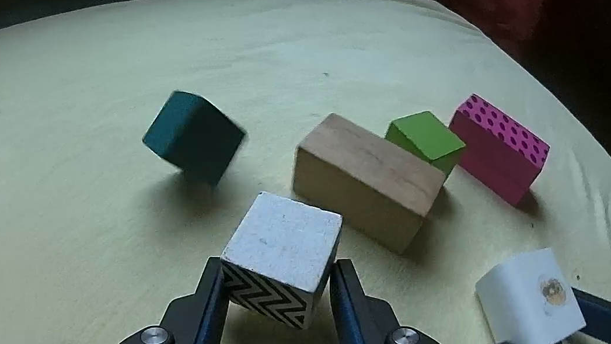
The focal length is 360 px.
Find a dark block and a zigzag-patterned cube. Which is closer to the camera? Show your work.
Dark block: pixel (190, 133), depth ≈ 13.8 cm
Zigzag-patterned cube: pixel (278, 257), depth ≈ 10.0 cm
Compare the depths: 10.0 < 13.8
Closer: zigzag-patterned cube
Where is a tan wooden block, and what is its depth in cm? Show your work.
Pixel: (349, 172)
Opposite edges: (300, 143), (426, 215)
Size in pixels = √((426 - 300)² + (215 - 143)²) = 145 px
Real size ≈ 5.8 cm
Distance = focal length × real size / size in pixels = 360 × 5.8 / 145 = 14.4 cm
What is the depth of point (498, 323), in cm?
11.6
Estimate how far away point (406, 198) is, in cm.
13.2
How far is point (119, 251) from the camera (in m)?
0.13
